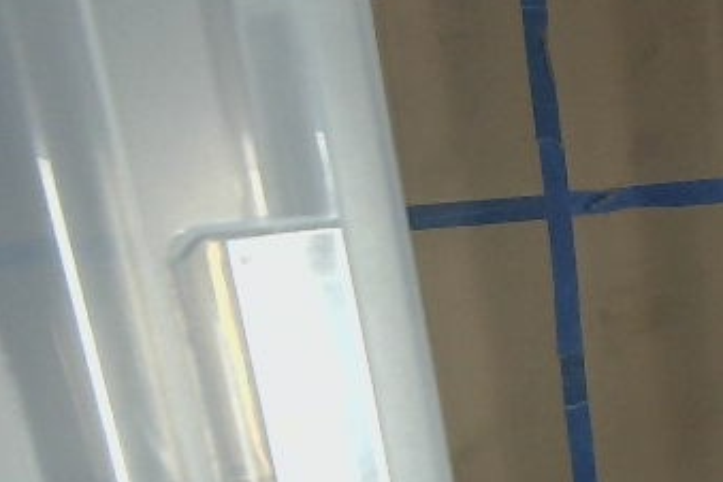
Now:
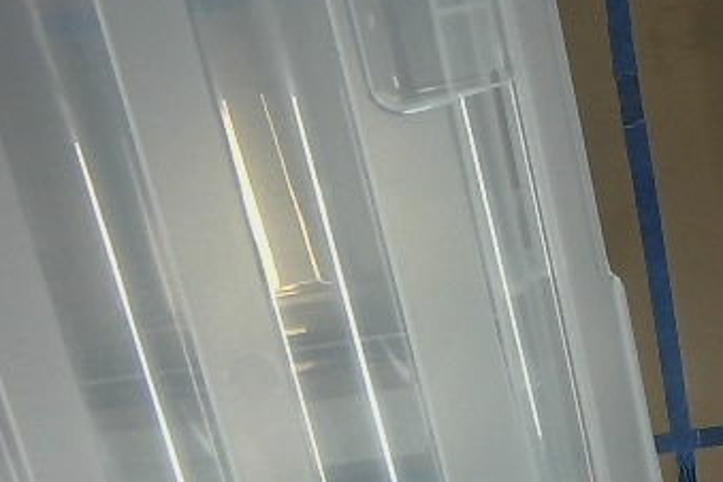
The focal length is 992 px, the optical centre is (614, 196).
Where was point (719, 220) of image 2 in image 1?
out of view
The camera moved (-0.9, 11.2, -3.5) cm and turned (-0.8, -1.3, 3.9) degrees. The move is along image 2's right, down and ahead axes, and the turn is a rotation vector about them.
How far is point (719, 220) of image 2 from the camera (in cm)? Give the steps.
Match in image 1: out of view, so can't triangulate
Estimated depth ≈ 44.9 cm
